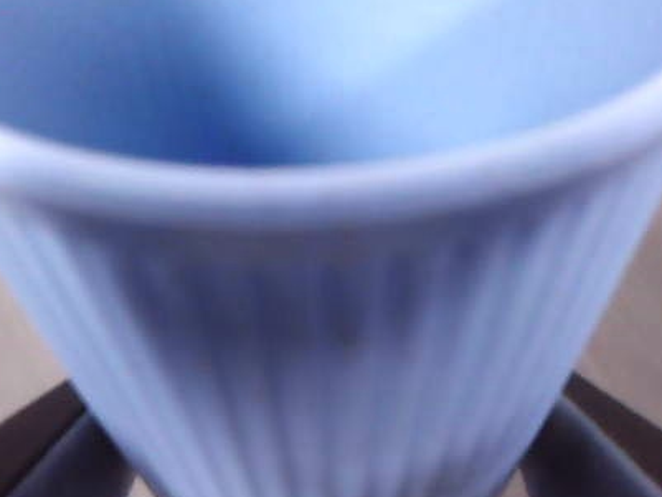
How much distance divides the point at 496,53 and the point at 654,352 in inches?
5.78

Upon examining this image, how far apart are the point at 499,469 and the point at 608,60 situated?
1.99 inches

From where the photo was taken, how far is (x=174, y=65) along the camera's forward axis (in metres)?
0.108

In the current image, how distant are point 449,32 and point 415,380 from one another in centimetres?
5.5

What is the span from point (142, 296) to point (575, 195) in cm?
3.5

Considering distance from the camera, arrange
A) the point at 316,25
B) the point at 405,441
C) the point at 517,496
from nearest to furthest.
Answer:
the point at 405,441, the point at 316,25, the point at 517,496

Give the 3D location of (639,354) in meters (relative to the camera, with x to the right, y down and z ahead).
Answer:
(0.088, 0.030, 0.214)

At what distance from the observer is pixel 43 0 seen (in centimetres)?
8.9

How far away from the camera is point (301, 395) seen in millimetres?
67

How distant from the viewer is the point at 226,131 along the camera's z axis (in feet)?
0.388

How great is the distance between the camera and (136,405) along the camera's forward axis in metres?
0.076

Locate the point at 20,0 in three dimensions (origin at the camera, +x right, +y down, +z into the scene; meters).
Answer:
(-0.037, -0.029, 0.087)

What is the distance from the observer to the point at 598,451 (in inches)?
3.82

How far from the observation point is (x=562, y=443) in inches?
4.21

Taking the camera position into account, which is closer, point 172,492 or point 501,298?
point 501,298

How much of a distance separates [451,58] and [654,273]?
0.151m

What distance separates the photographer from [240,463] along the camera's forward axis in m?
0.078

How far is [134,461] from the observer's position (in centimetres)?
9.5

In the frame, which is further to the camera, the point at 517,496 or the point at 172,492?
the point at 517,496

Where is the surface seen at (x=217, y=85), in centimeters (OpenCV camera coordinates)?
(-1.7, -2.5, 11.3)

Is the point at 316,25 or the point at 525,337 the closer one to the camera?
the point at 525,337

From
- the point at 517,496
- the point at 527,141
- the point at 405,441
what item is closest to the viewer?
the point at 527,141
